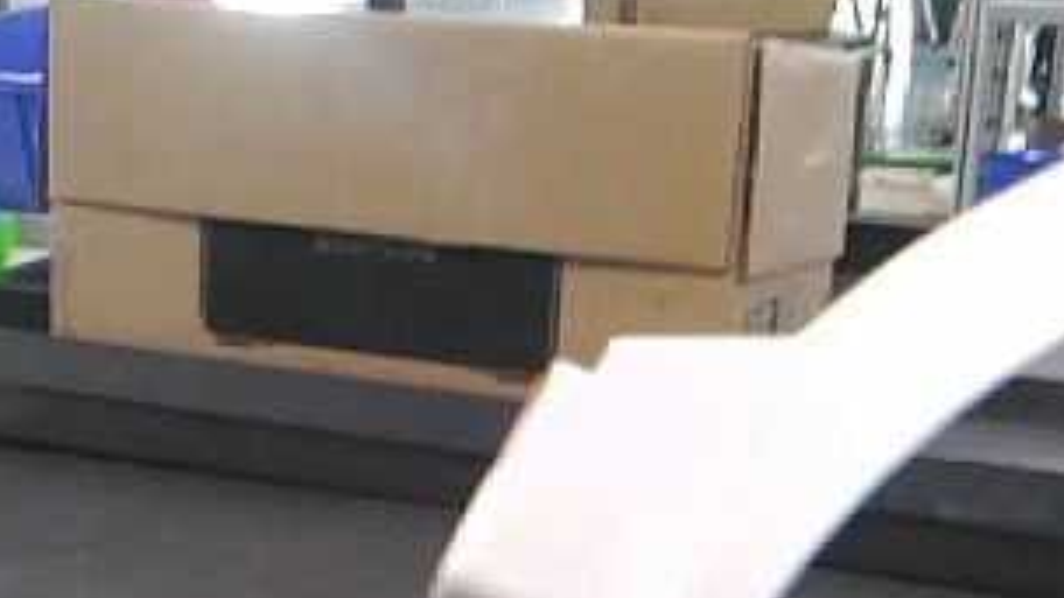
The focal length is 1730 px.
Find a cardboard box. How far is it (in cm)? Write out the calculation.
Pixel: (446, 204)
Edges: (55, 181), (841, 224)
Size in pixels = √((841 - 55)² + (224 - 181)²) = 787 px
Physical size ≈ 49.2 cm
Distance = focal length × physical size / size in pixels = 1730 × 49.2 / 787 = 108.2 cm
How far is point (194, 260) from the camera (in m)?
1.078
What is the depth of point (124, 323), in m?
1.107
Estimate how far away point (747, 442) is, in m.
0.097
